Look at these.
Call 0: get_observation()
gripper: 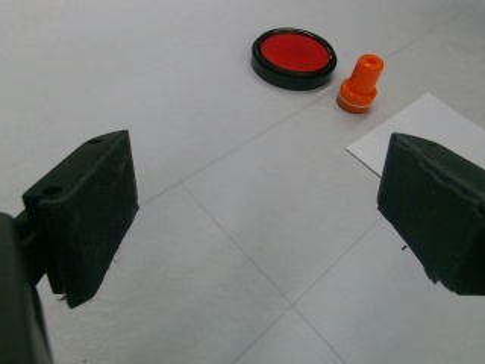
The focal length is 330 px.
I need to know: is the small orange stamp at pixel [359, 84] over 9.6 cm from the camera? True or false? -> True.
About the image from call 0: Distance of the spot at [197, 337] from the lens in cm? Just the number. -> 14.1
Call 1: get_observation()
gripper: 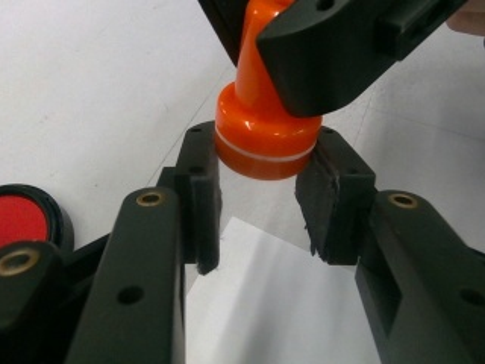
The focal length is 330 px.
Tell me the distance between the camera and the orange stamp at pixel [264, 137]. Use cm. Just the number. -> 9.2
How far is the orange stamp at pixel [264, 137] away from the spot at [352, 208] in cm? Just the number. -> 3.0
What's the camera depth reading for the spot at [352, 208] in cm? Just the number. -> 8.6
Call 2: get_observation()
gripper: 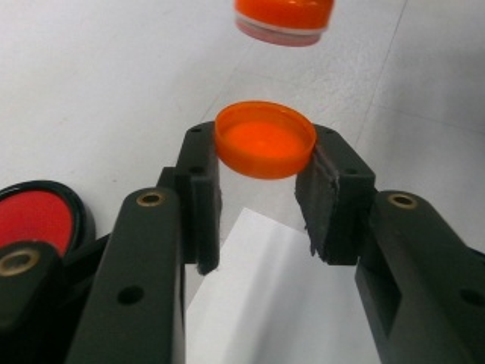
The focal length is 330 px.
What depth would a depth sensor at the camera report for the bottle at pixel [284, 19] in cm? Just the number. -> 8.2
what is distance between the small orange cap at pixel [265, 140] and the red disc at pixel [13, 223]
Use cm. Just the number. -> 13.6
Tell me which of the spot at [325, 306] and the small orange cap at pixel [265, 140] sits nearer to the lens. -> small orange cap at pixel [265, 140]
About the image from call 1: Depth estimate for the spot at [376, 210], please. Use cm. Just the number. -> 7.9
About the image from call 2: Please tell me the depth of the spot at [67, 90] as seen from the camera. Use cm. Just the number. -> 22.6
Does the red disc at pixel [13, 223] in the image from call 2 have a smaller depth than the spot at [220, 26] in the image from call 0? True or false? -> True.
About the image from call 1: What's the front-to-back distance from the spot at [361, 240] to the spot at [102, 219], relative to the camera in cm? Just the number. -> 7.4
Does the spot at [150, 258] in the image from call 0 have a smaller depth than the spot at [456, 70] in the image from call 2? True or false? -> True.
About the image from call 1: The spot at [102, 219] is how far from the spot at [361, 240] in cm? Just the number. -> 12.5
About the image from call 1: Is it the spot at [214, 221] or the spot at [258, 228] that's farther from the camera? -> spot at [258, 228]
